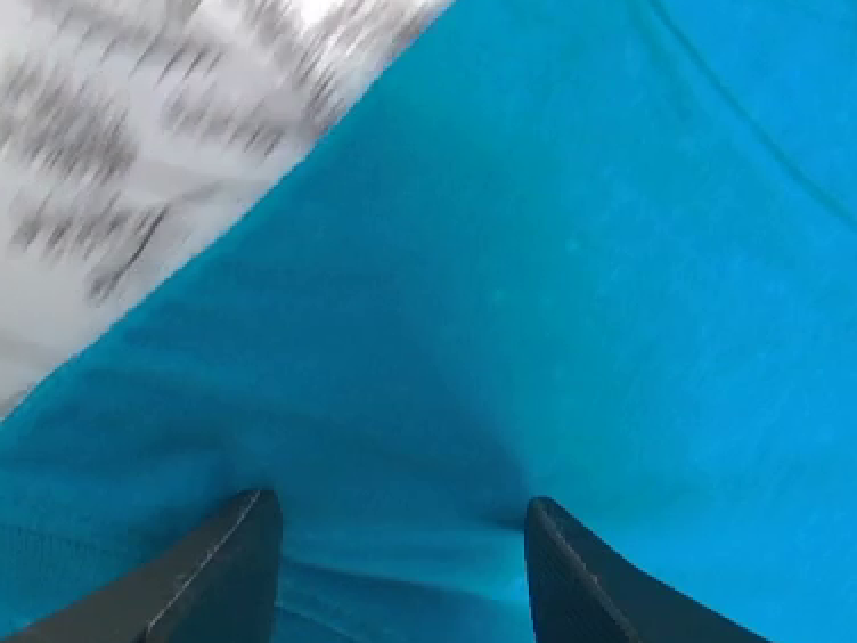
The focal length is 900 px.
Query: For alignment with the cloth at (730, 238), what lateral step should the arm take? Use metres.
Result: right: 0.052 m
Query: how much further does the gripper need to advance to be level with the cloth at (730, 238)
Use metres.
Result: 0.028 m
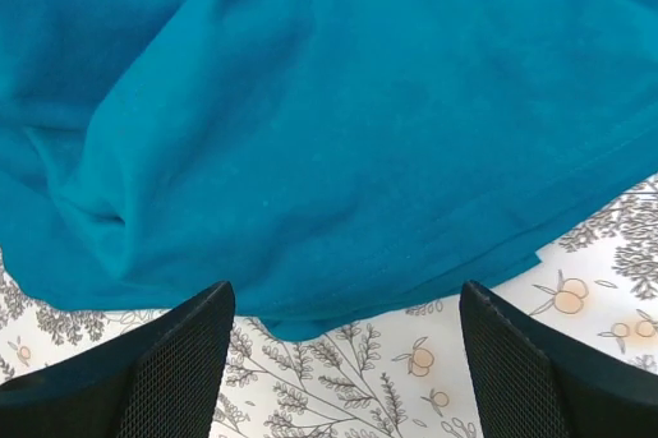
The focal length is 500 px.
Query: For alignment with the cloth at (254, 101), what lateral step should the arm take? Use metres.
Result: left: 0.034 m
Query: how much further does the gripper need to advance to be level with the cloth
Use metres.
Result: 0.071 m
